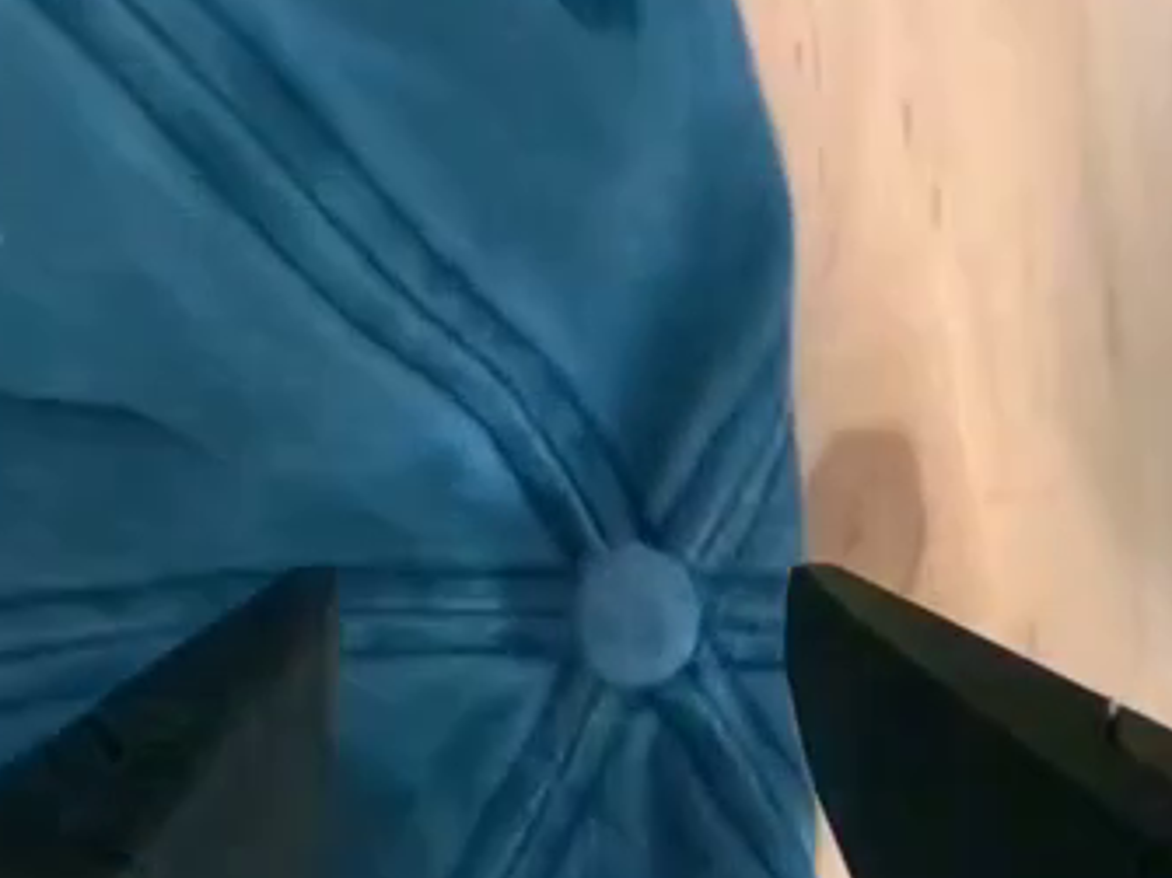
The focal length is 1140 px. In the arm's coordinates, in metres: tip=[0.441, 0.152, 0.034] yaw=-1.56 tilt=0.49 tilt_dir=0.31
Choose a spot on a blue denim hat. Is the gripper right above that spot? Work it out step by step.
Blue denim hat: pixel (197, 253)
Spot straight below the gripper: (598, 594)
Error right in the picture ≈ -0.049 m
Error up in the picture ≈ 0.043 m
Picture right, in the arm's axes = (cos(yaw), sin(yaw)) = (cos(-1.56), sin(-1.56)) = (0.011, -1.000)
Picture up, in the arm's axes = (-sin(yaw), cos(yaw)) = (1.000, 0.011)
Move = error right × picture right + error up × picture up = -0.049 × (0.011, -1.000) + 0.043 × (1.000, 0.011) = (0.042, 0.049) m
Target = tip + move = (0.441, 0.152) + (0.042, 0.049) = (0.483, 0.201) m
Distance to move = √(0.042² + 0.049²) = 0.065 m
Lined up (within 0.02 m)? 0.065 ≥ 0.02, so no
